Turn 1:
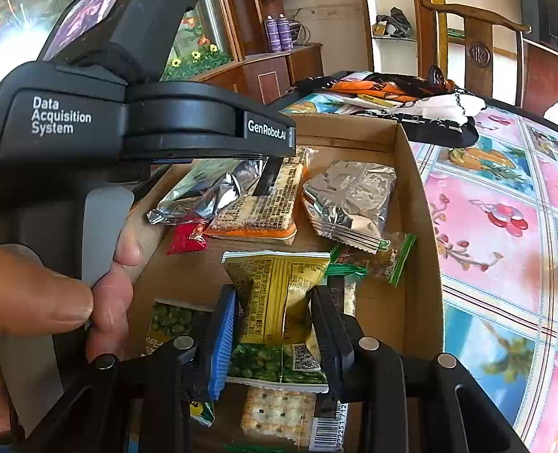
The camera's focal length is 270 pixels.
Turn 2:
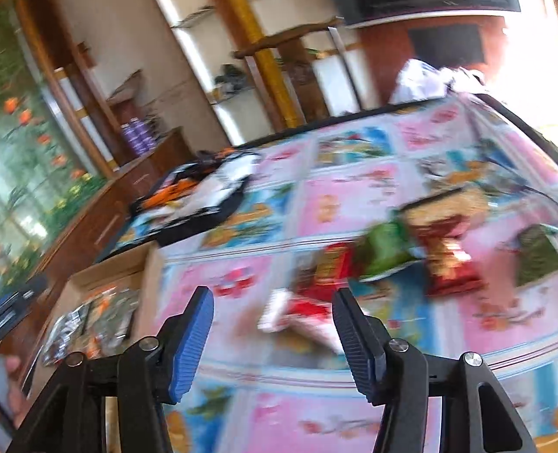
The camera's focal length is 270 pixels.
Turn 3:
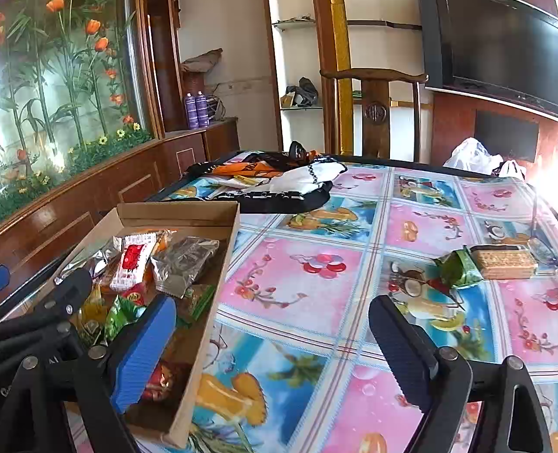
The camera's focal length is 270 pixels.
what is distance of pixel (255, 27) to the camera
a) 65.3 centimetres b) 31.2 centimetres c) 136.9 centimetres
c
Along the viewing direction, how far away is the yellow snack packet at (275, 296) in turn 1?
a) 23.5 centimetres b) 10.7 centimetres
b
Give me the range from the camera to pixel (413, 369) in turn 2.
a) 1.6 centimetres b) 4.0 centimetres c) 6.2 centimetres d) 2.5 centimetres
c
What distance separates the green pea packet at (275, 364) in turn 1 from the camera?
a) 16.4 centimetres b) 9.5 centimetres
b
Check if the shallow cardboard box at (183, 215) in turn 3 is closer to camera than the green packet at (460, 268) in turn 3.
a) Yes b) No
b
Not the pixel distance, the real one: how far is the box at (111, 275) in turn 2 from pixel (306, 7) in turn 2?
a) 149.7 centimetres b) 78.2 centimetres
a
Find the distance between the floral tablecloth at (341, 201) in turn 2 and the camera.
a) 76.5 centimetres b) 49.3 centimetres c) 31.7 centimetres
c
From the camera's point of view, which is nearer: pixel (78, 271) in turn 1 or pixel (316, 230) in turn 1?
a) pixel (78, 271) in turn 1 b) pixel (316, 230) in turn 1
a
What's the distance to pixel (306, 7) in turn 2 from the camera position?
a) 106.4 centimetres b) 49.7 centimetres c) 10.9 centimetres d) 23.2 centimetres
a
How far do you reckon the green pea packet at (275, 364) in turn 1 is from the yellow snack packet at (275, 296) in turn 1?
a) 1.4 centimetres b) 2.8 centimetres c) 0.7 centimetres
b
